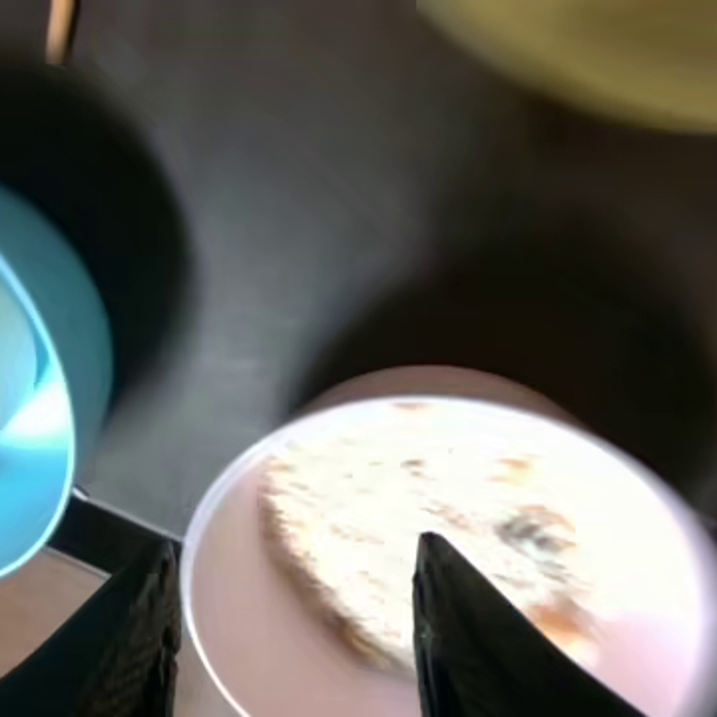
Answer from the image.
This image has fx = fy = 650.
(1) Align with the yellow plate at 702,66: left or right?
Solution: With the gripper as reference, the yellow plate at 702,66 sits to the right.
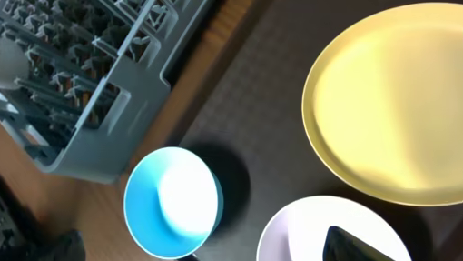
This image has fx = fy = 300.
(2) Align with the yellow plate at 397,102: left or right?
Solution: With the gripper as reference, the yellow plate at 397,102 sits to the right.
